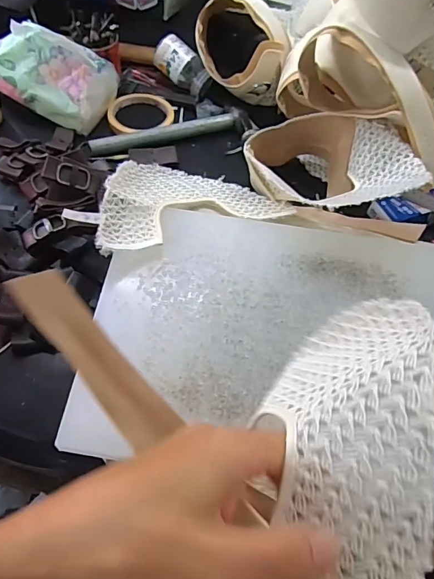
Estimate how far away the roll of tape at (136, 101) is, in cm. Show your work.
Endpoints: (107, 121), (173, 107)
Physical size ≈ 9.7 cm
Apparent size = √((173 − 107)² + (121 − 107)²) = 67 px
Focal length ≈ 420 px
Depth = focal length × physical size ÷ apparent size = 420 × 9.7 ÷ 67 = 60.8 cm
